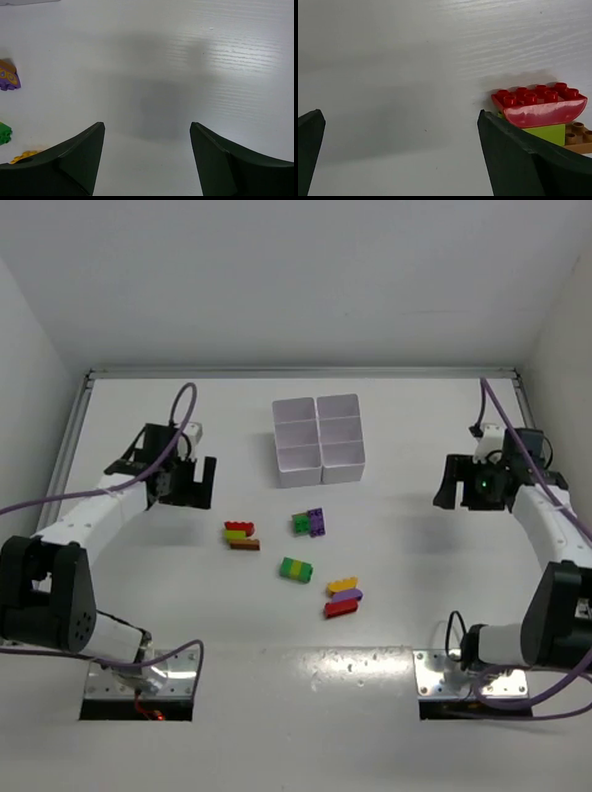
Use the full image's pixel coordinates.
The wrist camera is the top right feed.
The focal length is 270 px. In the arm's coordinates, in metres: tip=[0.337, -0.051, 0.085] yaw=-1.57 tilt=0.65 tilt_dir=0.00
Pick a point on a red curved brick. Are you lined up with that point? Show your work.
Red curved brick: pixel (539, 105)
Where the gripper would land if it went straight down: (403, 83)
Gap right in the image ≈ 0.101 m
Gap up in the image ≈ -0.010 m
Image right, in the arm's axes = (cos(yaw), sin(yaw)) = (cos(-1.57), sin(-1.57)) = (0.001, -1.000)
Image up, in the arm's axes = (-sin(yaw), cos(yaw)) = (1.000, 0.001)
Move = gap right * image right + gap up * image up = 0.101 * (0.001, -1.000) + (-0.010) * (1.000, 0.001) = (-0.010, -0.101) m
Target = tip + move = (0.337, -0.051) + (-0.010, -0.101) = (0.327, -0.152) m
Length of the move = sqrt((-0.010)^2 + (-0.101)^2) = 0.101 m
Lined up (within 0.02 m)? 0.101 >= 0.02, so no
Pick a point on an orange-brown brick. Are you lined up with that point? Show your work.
Orange-brown brick: pixel (585, 141)
Where the gripper would land if it went straight down: (403, 83)
Gap right in the image ≈ 0.144 m
Gap up in the image ≈ -0.042 m
Image right, in the arm's axes = (cos(yaw), sin(yaw)) = (cos(-1.57), sin(-1.57)) = (0.001, -1.000)
Image up, in the arm's axes = (-sin(yaw), cos(yaw)) = (1.000, 0.001)
Move = gap right * image right + gap up * image up = 0.144 * (0.001, -1.000) + (-0.042) * (1.000, 0.001) = (-0.042, -0.144) m
Target = tip + move = (0.337, -0.051) + (-0.042, -0.144) = (0.295, -0.195) m
Length of the move = sqrt((-0.042)^2 + (-0.144)^2) = 0.150 m
Lined up (within 0.02 m)? 0.150 >= 0.02, so no
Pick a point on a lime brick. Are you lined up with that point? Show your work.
Lime brick: pixel (549, 134)
Where the gripper would land if it went straight down: (403, 83)
Gap right in the image ≈ 0.111 m
Gap up in the image ≈ -0.033 m
Image right, in the arm's axes = (cos(yaw), sin(yaw)) = (cos(-1.57), sin(-1.57)) = (0.001, -1.000)
Image up, in the arm's axes = (-sin(yaw), cos(yaw)) = (1.000, 0.001)
Move = gap right * image right + gap up * image up = 0.111 * (0.001, -1.000) + (-0.033) * (1.000, 0.001) = (-0.033, -0.111) m
Target = tip + move = (0.337, -0.051) + (-0.033, -0.111) = (0.304, -0.162) m
Length of the move = sqrt((-0.033)^2 + (-0.111)^2) = 0.116 m
Lined up (within 0.02 m)? 0.116 >= 0.02, so no
